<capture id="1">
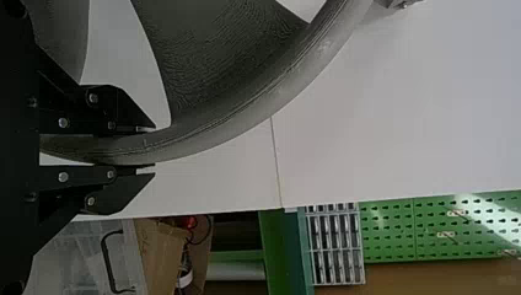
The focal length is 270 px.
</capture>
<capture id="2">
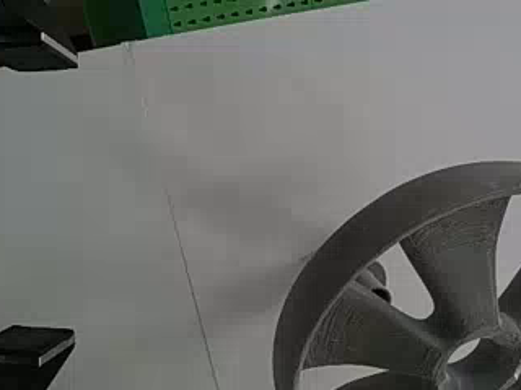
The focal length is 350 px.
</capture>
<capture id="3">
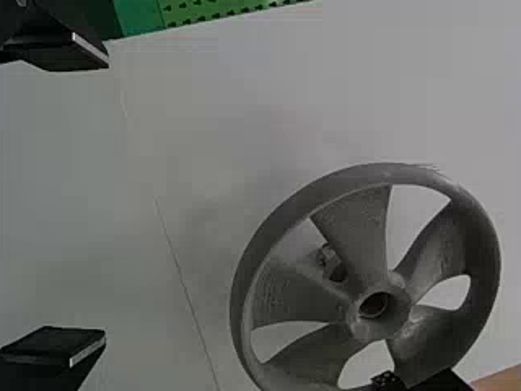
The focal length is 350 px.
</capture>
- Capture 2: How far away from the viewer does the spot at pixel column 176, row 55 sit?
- around 15.5 in
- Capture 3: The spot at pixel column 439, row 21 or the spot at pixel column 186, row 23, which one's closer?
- the spot at pixel column 439, row 21
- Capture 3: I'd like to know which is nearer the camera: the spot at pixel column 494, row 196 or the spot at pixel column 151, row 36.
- the spot at pixel column 151, row 36
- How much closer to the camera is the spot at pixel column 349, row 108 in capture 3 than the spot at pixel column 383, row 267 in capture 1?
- 33.5 in
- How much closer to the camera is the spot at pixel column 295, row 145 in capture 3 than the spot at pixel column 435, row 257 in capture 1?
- 32.5 in
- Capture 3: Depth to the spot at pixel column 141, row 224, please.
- around 16.6 in
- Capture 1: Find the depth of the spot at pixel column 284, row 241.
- around 17.2 in
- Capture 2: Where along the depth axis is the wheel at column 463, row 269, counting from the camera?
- around 9.4 in
